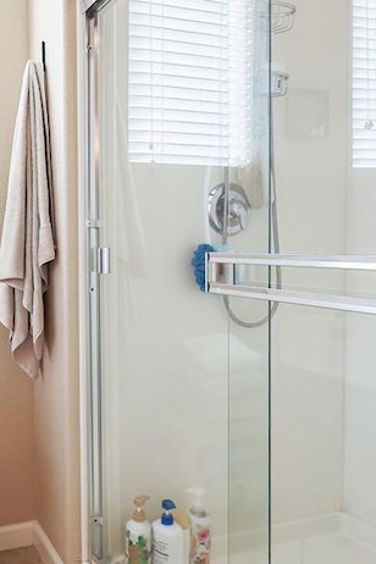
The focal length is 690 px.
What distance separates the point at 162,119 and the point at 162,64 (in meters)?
0.14

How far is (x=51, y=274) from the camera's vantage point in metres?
2.22

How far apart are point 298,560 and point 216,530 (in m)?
0.21

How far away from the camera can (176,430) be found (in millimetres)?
1852

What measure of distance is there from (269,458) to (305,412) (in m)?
0.22

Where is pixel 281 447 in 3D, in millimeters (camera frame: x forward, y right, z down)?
(1450, 195, 349)

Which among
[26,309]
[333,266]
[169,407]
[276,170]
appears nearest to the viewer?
[333,266]

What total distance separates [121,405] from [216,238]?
68 cm

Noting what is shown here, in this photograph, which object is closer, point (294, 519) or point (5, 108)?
point (294, 519)

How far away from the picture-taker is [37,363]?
91.1 inches

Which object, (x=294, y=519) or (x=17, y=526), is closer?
(x=294, y=519)

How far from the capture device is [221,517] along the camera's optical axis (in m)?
1.61

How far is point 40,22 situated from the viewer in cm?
226

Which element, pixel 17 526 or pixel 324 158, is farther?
pixel 17 526

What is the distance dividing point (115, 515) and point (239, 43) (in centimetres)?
135

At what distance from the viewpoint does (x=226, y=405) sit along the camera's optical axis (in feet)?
5.20

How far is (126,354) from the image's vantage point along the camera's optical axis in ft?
6.47

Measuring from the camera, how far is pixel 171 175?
180cm

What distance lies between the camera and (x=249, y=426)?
4.61 ft

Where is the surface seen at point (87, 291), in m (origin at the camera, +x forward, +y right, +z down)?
(2.10, -0.31, 0.03)

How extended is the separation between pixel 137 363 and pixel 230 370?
487 millimetres

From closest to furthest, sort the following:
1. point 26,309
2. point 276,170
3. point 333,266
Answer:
point 333,266, point 276,170, point 26,309

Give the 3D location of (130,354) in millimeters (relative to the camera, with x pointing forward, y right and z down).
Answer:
(1961, -168, 210)
